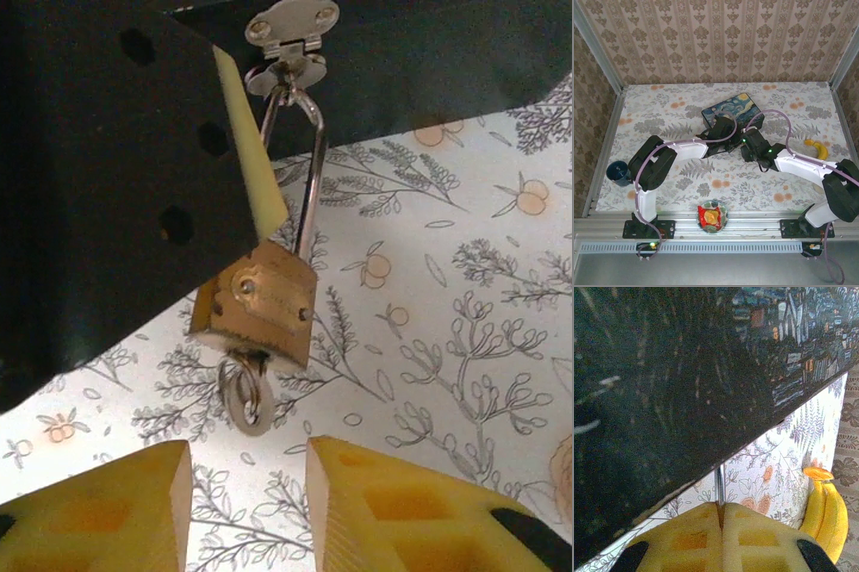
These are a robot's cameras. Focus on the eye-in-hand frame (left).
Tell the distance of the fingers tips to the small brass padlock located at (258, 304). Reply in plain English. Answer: Straight-line range from the fingertips to the small brass padlock located at (258, 304): 3.2 centimeters.
